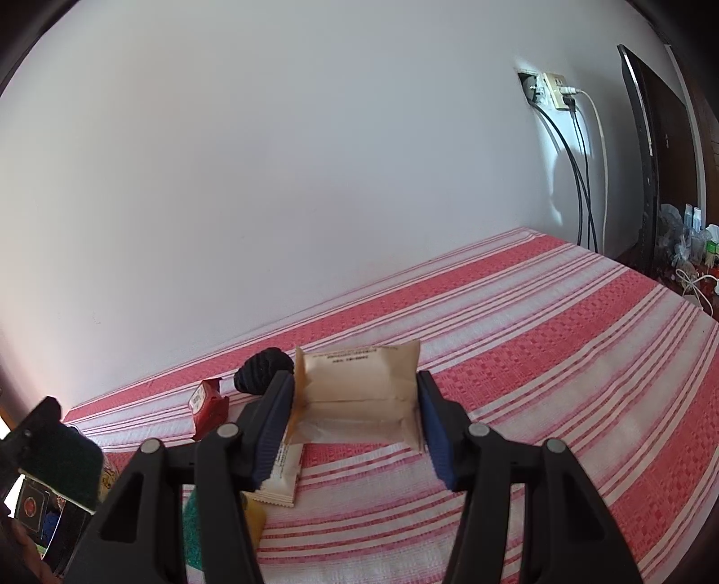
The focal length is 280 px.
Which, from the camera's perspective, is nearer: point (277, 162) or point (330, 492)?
point (330, 492)

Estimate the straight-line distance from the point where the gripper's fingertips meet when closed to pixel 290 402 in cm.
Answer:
3.4

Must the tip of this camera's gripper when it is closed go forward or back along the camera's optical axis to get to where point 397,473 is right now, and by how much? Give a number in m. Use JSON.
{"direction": "forward", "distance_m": 0.024}

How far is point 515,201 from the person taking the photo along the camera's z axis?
16.12 inches

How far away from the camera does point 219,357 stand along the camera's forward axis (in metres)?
0.369

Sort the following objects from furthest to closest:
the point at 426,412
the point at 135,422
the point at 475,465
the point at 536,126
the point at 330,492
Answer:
the point at 536,126
the point at 135,422
the point at 330,492
the point at 426,412
the point at 475,465

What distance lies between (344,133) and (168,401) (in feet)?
1.460

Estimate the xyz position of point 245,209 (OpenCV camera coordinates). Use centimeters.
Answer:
(-14.6, -13.5, 34.6)

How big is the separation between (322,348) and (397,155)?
28.6 centimetres

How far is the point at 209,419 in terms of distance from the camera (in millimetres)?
233

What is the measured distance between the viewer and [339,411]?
109mm

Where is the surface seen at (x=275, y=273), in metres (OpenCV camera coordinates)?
(-0.112, -0.049, 0.394)

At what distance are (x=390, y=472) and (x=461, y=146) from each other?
43.8 cm

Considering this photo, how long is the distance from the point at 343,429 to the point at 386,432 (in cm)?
1.8

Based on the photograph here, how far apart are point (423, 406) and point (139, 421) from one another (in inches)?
15.73

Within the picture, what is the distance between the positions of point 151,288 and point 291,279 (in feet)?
0.783

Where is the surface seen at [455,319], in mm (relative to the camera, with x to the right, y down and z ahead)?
(108, 13, 270)

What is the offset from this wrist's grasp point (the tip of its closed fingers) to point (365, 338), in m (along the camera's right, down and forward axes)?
(0.014, -0.002, 0.166)

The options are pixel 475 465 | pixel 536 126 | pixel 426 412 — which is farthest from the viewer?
pixel 536 126

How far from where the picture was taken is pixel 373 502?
0.455 feet

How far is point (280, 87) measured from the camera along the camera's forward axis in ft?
0.913

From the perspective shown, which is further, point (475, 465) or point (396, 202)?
point (396, 202)

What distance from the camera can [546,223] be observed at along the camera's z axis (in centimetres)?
43.8

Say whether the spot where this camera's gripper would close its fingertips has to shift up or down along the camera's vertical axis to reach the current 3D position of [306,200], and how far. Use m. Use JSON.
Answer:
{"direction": "up", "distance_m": 0.183}

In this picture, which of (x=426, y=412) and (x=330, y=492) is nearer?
(x=426, y=412)

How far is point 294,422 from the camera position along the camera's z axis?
0.113 metres

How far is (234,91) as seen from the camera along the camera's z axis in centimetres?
26.7
